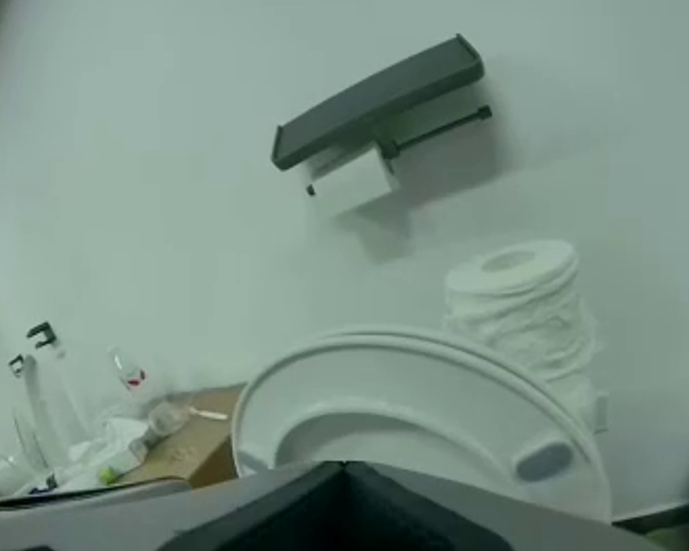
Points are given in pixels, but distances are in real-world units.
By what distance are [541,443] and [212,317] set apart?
0.671 metres

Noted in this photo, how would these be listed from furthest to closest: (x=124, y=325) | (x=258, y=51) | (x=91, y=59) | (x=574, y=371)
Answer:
1. (x=124, y=325)
2. (x=91, y=59)
3. (x=258, y=51)
4. (x=574, y=371)

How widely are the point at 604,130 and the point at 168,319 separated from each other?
3.117 feet

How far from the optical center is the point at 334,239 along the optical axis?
1.724ft

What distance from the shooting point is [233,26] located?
18.09 inches

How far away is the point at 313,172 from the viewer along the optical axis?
453 millimetres

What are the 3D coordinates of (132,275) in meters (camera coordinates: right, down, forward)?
(-0.562, -0.010, 0.759)

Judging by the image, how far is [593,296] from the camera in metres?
0.402

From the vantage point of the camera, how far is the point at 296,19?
1.397ft

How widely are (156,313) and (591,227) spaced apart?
0.946 metres

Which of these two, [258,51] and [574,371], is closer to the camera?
[574,371]

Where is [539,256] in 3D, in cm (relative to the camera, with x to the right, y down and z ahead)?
(14.7, -1.7, 22.0)

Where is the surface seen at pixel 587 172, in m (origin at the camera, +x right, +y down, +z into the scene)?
(0.324, -0.145, 0.362)

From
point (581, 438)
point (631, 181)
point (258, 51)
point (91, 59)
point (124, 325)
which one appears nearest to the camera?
point (581, 438)

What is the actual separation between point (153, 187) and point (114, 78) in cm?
28.8

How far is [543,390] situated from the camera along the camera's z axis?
182 millimetres

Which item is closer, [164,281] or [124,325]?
[164,281]

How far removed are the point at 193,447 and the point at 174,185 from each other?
52.5 centimetres

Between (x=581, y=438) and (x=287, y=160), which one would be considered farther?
(x=287, y=160)

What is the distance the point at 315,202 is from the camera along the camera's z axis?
1.686 feet

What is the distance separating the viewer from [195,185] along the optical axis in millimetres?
588

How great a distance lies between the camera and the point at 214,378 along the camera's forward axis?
0.762 m

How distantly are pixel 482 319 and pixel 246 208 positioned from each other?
471mm
